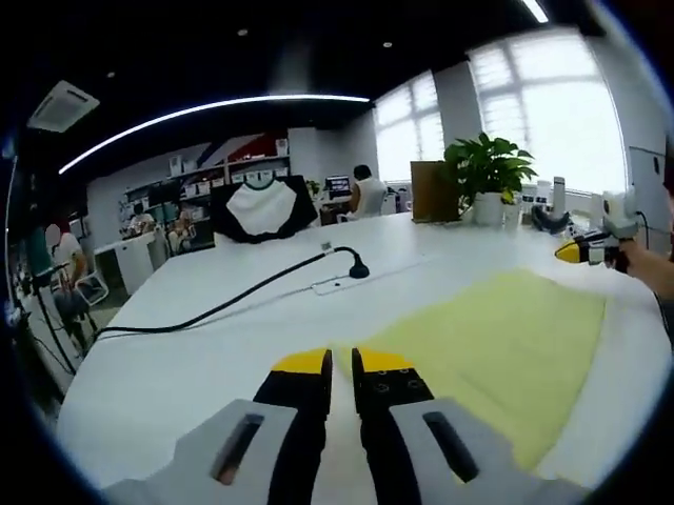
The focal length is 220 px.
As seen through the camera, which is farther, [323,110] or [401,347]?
[323,110]

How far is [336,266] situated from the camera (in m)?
0.47

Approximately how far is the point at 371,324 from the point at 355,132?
16.857 ft

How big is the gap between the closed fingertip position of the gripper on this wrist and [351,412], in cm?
7.9

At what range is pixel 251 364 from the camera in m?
0.20

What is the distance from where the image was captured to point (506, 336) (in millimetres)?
179

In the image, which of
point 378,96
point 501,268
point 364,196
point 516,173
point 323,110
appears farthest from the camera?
point 323,110

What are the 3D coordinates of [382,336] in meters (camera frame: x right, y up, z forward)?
(0.042, -0.096, 0.232)

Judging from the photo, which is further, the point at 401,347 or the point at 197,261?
the point at 197,261

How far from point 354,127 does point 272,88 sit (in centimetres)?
227.9

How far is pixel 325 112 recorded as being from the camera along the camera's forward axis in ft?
14.52

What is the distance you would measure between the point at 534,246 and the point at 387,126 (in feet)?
12.79

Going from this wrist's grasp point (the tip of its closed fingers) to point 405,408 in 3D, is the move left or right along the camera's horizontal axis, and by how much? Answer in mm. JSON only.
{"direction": "right", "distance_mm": 22}

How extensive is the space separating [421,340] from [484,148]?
2.660ft

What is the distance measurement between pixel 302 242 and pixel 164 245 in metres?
3.63

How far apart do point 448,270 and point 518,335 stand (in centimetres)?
21.6

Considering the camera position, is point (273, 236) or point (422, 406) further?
point (273, 236)

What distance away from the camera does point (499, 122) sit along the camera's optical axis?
171.1 centimetres

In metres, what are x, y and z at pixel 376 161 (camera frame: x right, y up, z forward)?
(0.634, 1.768, 4.164)

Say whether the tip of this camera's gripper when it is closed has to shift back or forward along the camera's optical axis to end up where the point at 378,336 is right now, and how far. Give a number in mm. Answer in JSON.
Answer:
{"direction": "forward", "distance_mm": 108}

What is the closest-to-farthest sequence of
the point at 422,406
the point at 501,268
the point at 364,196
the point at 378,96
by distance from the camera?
the point at 422,406
the point at 501,268
the point at 364,196
the point at 378,96

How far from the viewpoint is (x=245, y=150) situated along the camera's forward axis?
4.37 metres

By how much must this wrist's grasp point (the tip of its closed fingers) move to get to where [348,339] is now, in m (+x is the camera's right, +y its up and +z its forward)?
(0.006, -0.050, 0.110)

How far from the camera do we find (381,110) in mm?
3580

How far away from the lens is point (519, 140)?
5.159 feet

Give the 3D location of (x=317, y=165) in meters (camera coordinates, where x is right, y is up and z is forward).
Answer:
(-0.647, 1.996, 4.973)

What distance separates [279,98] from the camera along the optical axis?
110.72 inches
